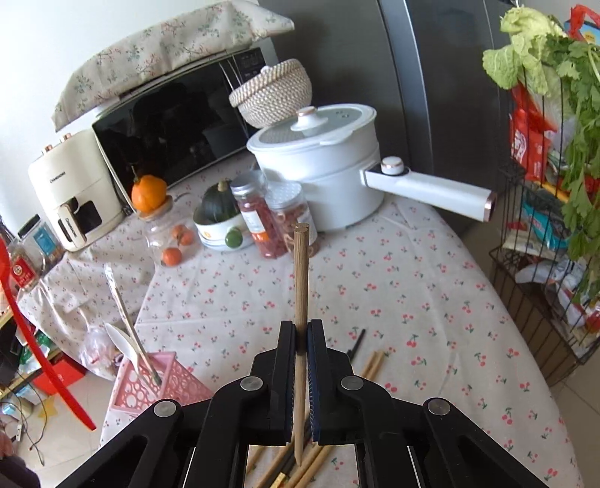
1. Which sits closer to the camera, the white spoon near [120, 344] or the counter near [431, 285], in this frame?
the white spoon
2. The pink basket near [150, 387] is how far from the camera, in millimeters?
roughly 257 mm
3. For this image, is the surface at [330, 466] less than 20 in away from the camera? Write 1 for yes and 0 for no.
1
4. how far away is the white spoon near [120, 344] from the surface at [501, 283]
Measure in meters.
roughly 0.647 m
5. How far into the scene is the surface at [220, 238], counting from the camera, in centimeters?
roughly 50.5 cm
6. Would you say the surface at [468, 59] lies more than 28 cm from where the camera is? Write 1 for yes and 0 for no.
1
